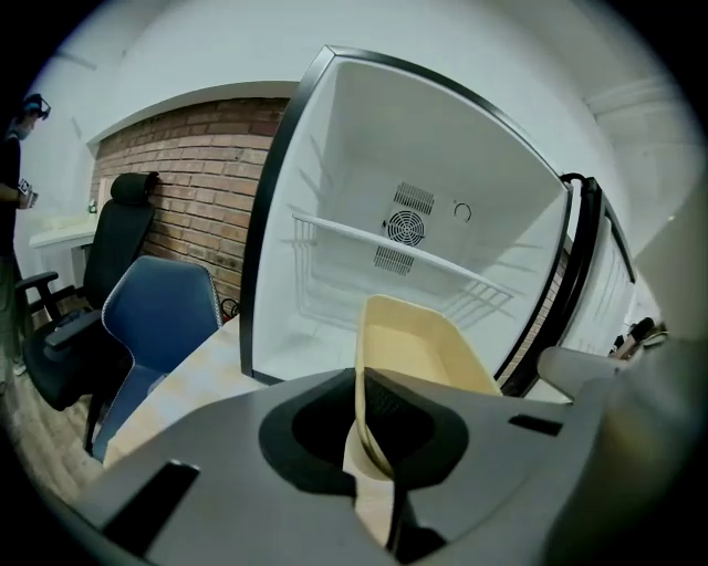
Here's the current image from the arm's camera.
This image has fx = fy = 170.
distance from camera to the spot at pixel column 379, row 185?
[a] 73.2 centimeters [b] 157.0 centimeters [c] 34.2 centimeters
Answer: [c]
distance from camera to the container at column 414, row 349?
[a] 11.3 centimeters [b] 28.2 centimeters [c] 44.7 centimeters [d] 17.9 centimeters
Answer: [d]
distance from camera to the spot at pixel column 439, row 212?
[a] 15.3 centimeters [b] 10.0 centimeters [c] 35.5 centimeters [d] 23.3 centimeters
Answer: [c]
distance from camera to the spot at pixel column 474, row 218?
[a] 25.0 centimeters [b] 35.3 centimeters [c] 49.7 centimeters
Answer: [b]
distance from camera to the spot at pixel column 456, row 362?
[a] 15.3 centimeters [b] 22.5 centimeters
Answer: [a]
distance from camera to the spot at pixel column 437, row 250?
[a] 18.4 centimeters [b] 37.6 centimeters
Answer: [b]
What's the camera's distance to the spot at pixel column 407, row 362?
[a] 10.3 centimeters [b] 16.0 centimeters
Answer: [b]
